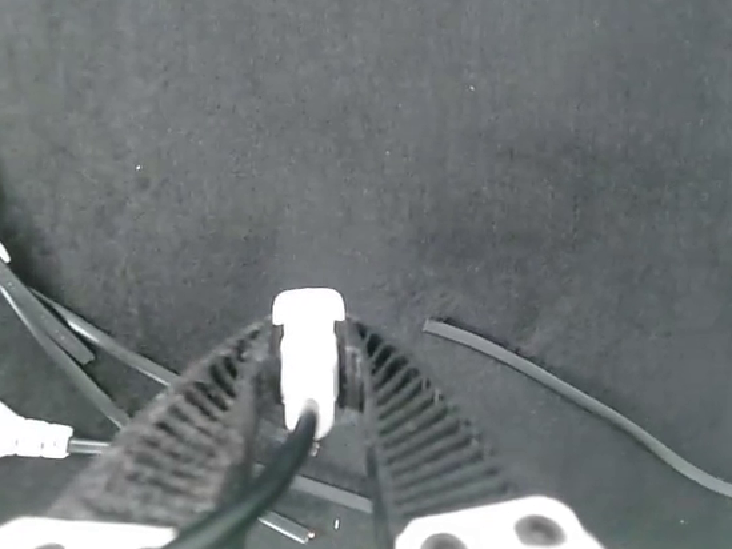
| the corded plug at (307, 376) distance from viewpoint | 11.9 cm. |
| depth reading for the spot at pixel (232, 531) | 8.0 cm. |
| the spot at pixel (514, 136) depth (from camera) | 19.4 cm. |
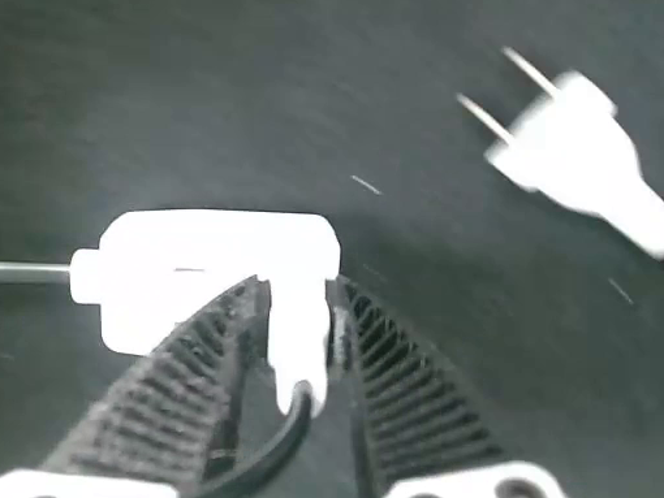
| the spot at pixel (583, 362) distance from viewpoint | 14.7 cm. |
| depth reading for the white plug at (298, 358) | 11.9 cm. |
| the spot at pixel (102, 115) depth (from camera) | 13.4 cm. |
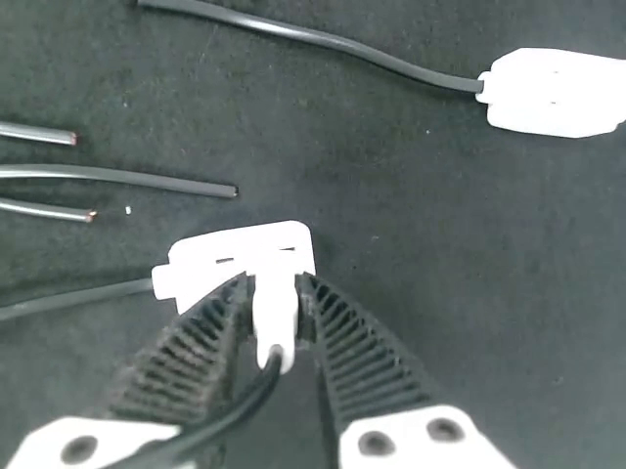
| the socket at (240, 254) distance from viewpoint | 16.1 cm. |
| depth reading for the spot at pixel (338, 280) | 18.1 cm. |
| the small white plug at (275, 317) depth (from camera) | 11.6 cm. |
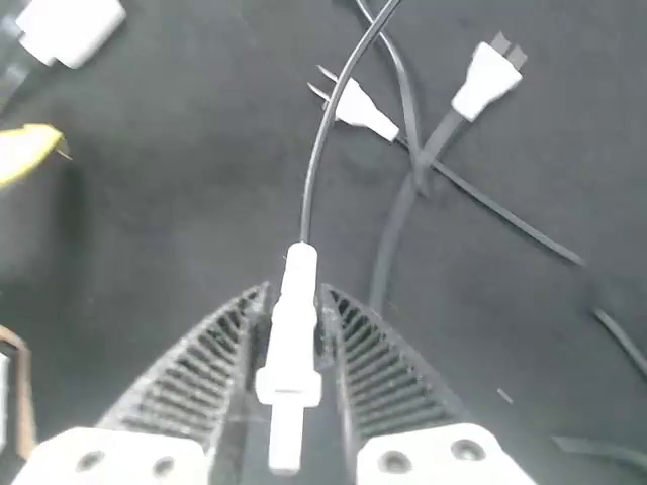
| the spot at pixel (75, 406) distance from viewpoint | 25.5 cm. |
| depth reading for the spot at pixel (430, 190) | 26.9 cm. |
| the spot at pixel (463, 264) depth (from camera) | 26.5 cm. |
